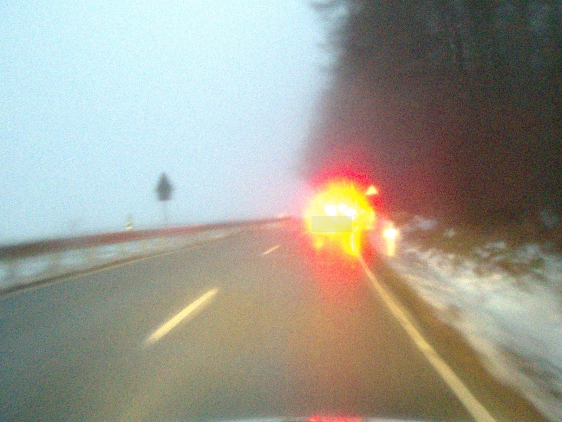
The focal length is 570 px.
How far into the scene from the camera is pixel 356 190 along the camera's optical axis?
4249 cm

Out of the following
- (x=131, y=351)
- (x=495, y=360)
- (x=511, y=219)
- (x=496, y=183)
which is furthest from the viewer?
(x=511, y=219)

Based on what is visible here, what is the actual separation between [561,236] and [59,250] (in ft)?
37.6

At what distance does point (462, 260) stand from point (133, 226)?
390 inches

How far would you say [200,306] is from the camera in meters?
8.74

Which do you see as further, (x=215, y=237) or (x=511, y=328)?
(x=215, y=237)

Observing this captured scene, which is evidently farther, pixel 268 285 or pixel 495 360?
pixel 268 285

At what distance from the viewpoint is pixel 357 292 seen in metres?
10.0

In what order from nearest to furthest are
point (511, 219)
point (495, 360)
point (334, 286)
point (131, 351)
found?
point (495, 360) < point (131, 351) < point (334, 286) < point (511, 219)

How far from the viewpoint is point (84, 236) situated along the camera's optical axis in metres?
14.5

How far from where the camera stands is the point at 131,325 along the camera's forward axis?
287 inches

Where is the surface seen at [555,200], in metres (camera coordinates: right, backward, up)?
(6.33, -12.92, 0.22)

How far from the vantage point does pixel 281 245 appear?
2199cm

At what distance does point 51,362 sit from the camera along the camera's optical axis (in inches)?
221

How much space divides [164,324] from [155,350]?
1.36 meters

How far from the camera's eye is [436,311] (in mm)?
8072

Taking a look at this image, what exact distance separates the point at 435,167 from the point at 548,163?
7.26 metres

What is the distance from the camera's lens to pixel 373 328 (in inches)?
284

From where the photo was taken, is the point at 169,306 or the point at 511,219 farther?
the point at 511,219

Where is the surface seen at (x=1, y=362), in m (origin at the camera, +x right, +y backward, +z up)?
(-2.71, -5.60, -1.40)

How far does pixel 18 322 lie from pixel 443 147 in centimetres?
1644

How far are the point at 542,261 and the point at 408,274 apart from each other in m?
2.87

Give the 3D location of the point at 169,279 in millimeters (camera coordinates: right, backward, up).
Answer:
(-2333, -11904, -1355)
